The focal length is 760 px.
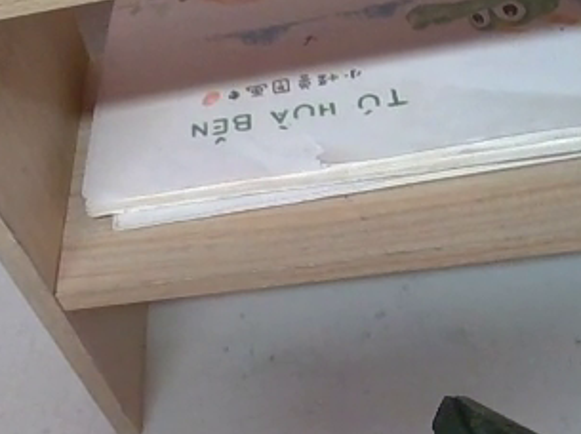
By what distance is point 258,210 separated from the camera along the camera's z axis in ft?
0.960

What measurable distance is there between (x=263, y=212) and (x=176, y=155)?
4.2cm

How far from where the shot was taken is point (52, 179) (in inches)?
11.51

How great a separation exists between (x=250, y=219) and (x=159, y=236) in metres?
0.036

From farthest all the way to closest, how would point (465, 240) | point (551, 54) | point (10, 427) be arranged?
point (10, 427) → point (551, 54) → point (465, 240)

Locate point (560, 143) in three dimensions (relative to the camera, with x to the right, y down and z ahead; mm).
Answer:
(94, -25, 283)

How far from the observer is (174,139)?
0.306 meters

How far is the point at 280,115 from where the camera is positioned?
306 millimetres

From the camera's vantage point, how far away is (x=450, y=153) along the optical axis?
11.19 inches

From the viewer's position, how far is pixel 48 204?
285 mm

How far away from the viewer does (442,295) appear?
409mm

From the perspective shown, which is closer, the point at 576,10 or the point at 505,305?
the point at 576,10

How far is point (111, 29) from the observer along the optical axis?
361mm

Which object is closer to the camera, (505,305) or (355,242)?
(355,242)

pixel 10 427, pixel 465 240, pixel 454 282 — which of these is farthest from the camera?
pixel 454 282

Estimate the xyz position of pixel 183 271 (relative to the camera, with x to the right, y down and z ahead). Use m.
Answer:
(-0.040, 0.020, 0.280)

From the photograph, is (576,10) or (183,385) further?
(183,385)

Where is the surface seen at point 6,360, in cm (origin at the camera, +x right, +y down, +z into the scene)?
(-16.1, 8.1, 40.8)

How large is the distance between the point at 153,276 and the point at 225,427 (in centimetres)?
12.3

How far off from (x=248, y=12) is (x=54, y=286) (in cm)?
15.4

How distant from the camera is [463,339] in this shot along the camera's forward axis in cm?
39.0

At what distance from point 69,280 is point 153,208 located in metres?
0.043
